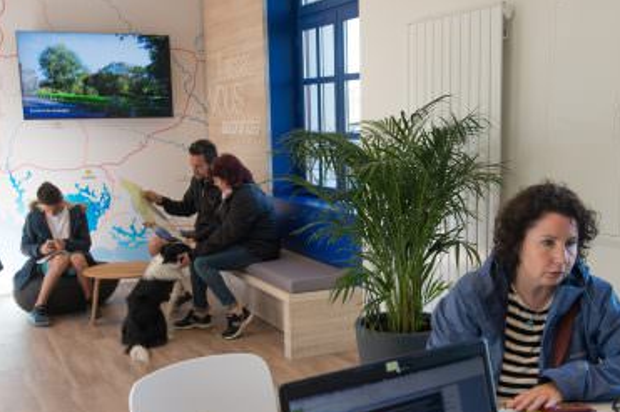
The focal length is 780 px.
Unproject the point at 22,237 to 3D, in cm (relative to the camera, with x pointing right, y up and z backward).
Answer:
(-235, -27, -647)

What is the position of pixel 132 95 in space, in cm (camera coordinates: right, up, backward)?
(-162, 100, -731)

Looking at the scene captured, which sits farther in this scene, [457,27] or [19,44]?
[19,44]

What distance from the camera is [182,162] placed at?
762 cm

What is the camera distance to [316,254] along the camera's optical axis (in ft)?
19.5

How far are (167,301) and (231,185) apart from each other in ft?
3.75

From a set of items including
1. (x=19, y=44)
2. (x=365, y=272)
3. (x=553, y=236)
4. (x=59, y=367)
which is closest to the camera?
(x=553, y=236)

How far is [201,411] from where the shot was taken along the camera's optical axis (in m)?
2.08

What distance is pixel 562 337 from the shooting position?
2.12m

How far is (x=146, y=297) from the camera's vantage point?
205 inches

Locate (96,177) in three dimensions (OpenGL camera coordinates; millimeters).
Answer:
(-1965, 249, -7288)

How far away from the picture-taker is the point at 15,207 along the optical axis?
7.01 meters

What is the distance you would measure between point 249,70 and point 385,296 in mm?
3481

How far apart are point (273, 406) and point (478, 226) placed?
7.43ft

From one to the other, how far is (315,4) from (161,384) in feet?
15.6

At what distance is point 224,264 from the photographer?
5.55 m

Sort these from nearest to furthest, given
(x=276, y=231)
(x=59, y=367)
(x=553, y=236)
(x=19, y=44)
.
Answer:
(x=553, y=236), (x=59, y=367), (x=276, y=231), (x=19, y=44)

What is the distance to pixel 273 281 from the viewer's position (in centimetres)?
521

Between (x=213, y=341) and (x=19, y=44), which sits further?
(x=19, y=44)

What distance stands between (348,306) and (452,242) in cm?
149

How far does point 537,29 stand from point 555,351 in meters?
2.06

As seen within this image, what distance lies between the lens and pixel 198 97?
300 inches

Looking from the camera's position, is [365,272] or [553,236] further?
[365,272]
